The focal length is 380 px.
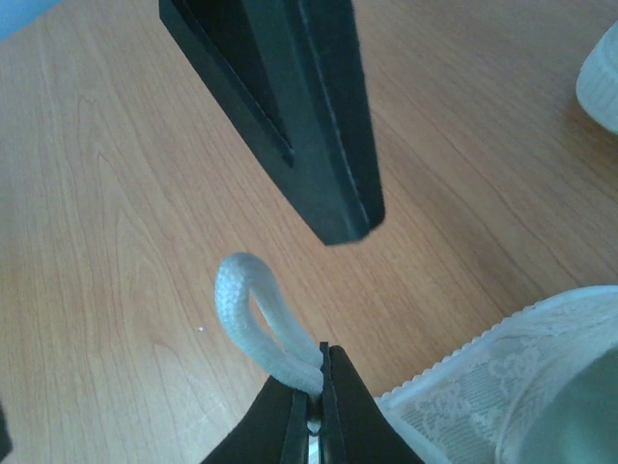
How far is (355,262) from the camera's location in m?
0.203

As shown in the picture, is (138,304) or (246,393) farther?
(138,304)

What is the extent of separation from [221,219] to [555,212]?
7.33 inches

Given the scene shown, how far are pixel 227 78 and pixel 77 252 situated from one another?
25.6 centimetres

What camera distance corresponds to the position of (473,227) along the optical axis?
0.192 m

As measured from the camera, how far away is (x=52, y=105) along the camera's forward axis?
356mm

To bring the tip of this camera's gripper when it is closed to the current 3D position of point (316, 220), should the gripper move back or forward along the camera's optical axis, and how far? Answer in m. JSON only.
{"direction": "back", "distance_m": 0.037}

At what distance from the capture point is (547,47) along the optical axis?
0.732ft

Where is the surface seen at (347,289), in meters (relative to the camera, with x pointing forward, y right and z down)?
(0.199, 0.020, 0.030)

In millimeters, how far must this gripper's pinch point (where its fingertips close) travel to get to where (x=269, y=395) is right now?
29

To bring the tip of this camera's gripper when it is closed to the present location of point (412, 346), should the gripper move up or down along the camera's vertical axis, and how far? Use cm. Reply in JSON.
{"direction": "down", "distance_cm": 2.0}

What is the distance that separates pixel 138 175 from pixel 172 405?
16.7cm

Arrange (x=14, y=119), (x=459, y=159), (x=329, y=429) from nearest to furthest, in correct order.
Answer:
1. (x=329, y=429)
2. (x=459, y=159)
3. (x=14, y=119)

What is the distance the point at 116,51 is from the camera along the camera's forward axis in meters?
0.363

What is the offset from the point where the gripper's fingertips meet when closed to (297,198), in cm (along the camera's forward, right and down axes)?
(-3.6, -0.3, -3.9)

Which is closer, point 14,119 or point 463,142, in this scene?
point 463,142

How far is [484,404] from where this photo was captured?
0.108m

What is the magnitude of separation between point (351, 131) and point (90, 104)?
370mm

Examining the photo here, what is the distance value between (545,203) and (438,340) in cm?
8.7

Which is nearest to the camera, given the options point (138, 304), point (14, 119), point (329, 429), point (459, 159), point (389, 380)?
point (329, 429)

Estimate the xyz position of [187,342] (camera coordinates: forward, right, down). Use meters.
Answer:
(0.213, -0.069, 0.063)

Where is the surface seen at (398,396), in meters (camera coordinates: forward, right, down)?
(0.139, 0.033, 0.061)

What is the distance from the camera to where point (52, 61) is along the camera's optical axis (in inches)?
15.41

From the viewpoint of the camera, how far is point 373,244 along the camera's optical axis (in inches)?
8.07

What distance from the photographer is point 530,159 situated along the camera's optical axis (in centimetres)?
19.8

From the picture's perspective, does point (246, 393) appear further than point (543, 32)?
No

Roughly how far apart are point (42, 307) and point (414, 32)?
0.318 metres
